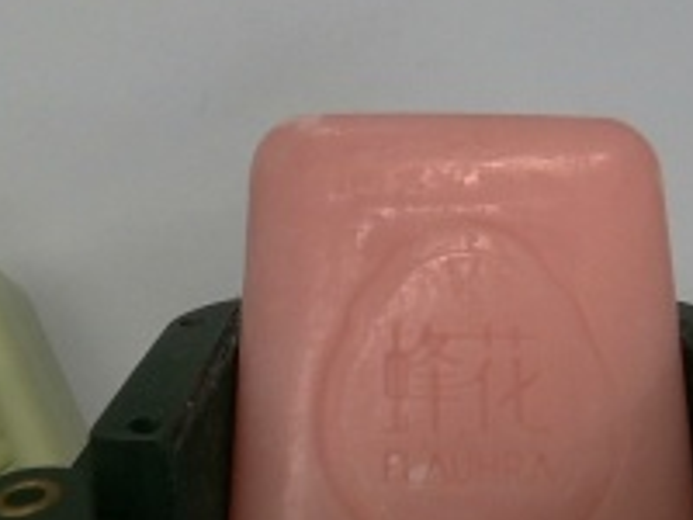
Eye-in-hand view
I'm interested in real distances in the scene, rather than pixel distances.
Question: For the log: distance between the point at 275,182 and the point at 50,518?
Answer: around 0.040 m

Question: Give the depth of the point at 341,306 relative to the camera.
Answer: around 0.076 m

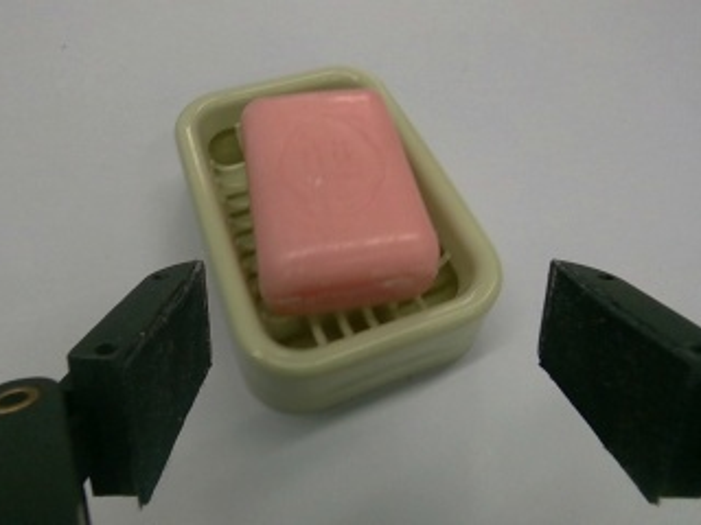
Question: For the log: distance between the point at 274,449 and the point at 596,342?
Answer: around 0.100 m

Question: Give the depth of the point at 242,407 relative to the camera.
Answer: around 0.152 m

